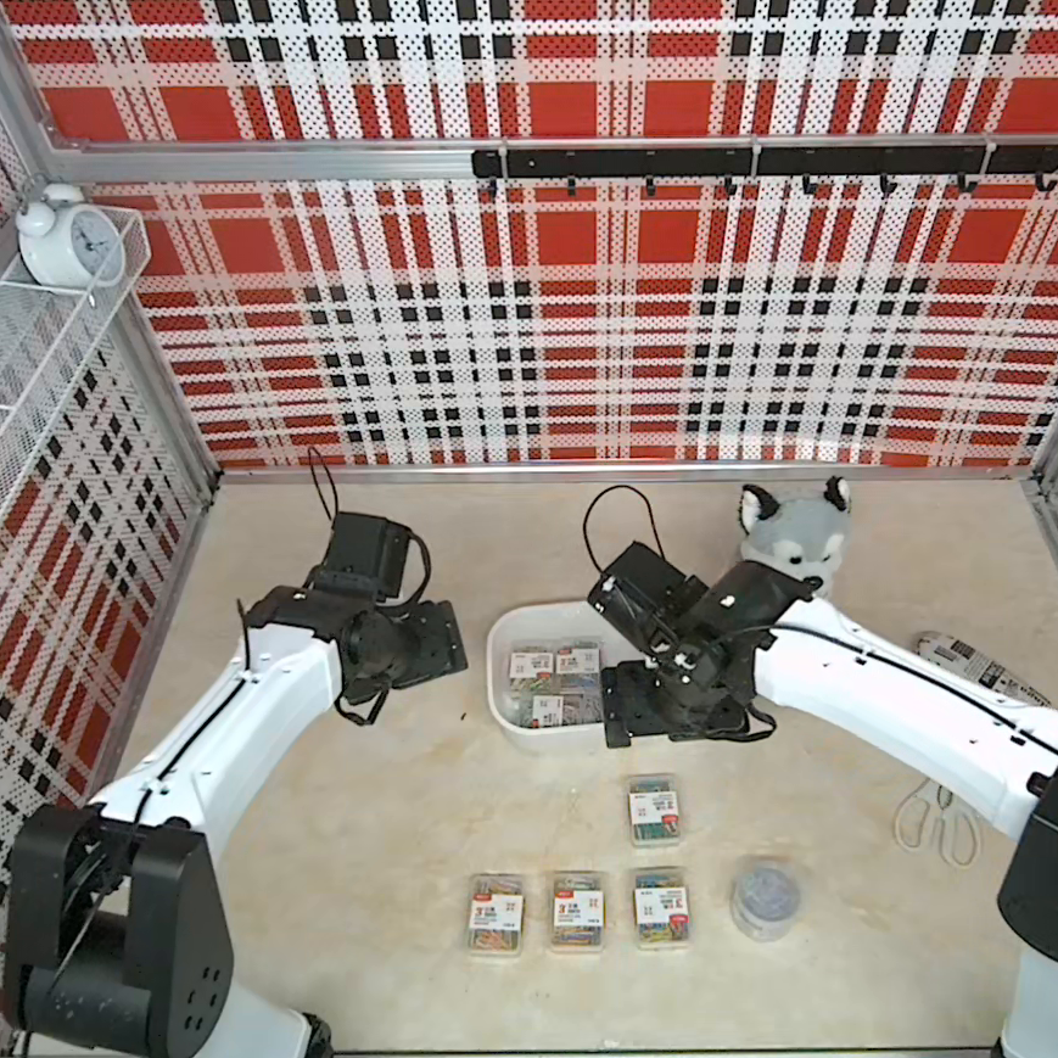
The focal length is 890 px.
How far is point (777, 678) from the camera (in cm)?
56.4
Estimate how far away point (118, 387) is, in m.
1.080
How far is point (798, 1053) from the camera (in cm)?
79.3
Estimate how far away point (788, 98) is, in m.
0.892
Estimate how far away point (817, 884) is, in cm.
87.9
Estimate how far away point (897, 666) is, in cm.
53.6
